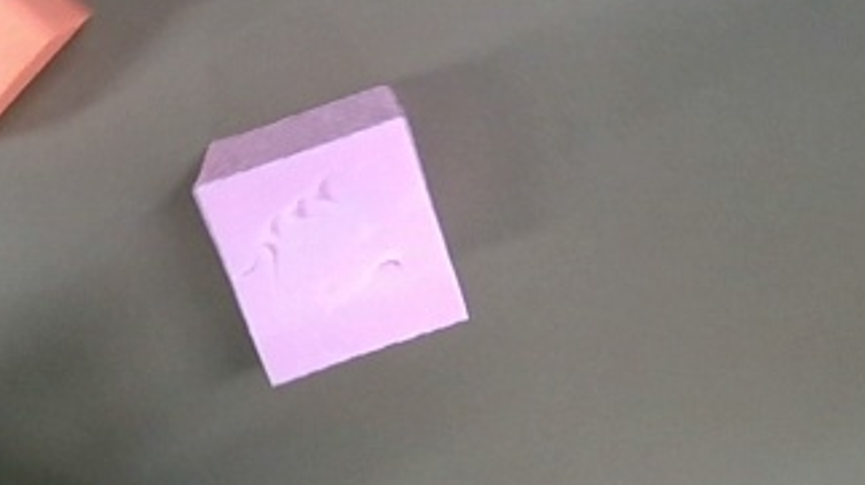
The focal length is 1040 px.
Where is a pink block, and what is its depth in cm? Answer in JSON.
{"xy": [314, 204], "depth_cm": 28.5}
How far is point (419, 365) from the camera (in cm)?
36.3
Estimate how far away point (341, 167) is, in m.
0.283
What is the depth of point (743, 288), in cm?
37.1
